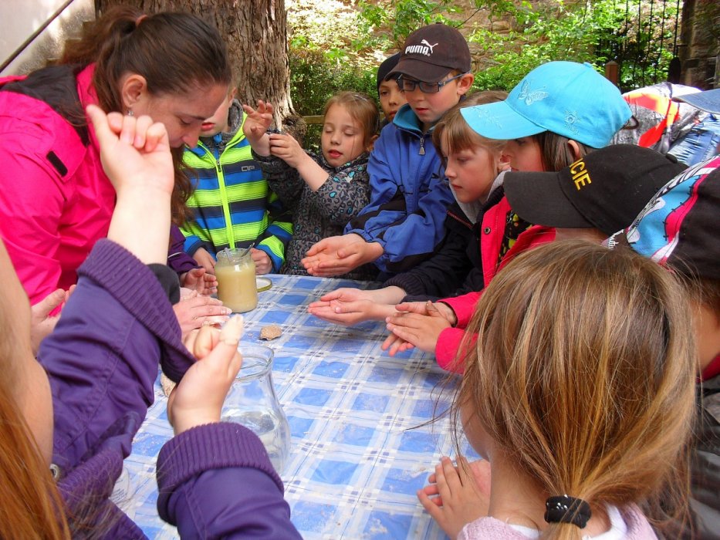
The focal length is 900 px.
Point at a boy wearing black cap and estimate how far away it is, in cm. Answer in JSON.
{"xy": [555, 207], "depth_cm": 128.1}
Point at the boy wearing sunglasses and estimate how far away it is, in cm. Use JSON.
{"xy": [404, 164], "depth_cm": 191.3}
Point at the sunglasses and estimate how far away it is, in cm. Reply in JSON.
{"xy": [424, 85], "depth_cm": 186.5}
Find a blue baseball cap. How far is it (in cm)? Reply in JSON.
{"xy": [556, 106], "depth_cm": 146.2}
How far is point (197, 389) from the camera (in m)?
0.945
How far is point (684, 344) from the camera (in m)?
0.944
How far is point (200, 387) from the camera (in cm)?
94.6
